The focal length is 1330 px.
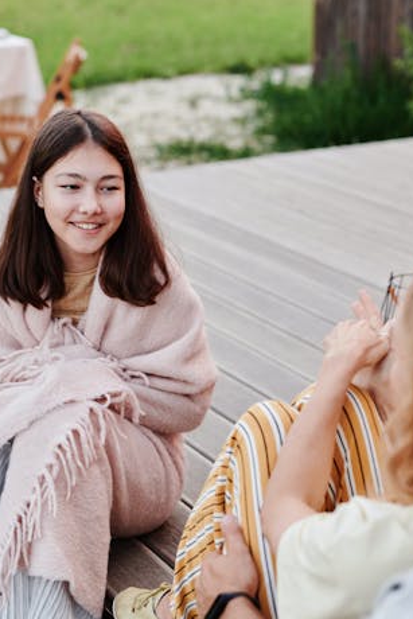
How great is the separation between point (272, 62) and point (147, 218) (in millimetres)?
8158

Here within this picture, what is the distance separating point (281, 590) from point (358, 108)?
18.9 ft

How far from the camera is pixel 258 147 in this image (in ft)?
24.3

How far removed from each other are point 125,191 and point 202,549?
69 cm

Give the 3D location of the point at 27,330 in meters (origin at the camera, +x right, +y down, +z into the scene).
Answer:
(-0.31, 0.04, 2.33)

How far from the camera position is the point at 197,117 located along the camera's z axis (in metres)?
8.39

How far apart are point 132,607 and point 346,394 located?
0.52 m

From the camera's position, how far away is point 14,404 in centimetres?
214

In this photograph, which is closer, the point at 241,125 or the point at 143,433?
the point at 143,433

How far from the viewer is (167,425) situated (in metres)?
2.34

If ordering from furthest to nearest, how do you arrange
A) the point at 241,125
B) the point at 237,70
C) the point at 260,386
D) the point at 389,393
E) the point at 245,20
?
the point at 245,20, the point at 237,70, the point at 241,125, the point at 260,386, the point at 389,393

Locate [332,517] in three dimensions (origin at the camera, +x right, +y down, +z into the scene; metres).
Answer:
(0.14, 0.22, 1.43)

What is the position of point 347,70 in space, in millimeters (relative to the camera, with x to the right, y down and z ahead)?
(799, -1352, 7595)

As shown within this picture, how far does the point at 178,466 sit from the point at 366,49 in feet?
18.8

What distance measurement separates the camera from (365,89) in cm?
749

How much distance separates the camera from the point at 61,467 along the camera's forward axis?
2.05 m

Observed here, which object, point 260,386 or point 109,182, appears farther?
point 260,386

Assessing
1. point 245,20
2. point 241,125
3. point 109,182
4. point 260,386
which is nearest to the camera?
point 109,182

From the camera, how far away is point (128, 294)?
2277 millimetres

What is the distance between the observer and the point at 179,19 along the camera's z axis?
40.6 ft

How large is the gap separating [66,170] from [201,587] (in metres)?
0.86

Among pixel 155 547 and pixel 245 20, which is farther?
pixel 245 20

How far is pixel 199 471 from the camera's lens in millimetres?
2659
